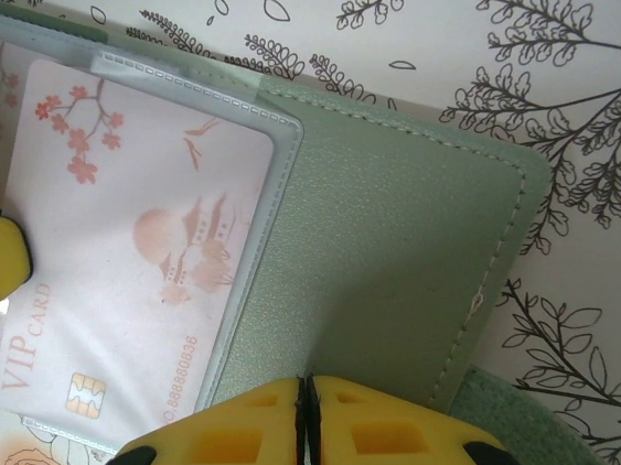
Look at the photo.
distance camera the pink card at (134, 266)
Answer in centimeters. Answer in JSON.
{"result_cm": 9.6}
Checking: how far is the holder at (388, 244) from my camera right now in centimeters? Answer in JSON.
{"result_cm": 8.4}
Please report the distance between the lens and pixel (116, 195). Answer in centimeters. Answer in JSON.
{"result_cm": 9.3}
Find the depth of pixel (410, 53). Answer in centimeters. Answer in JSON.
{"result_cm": 8.2}
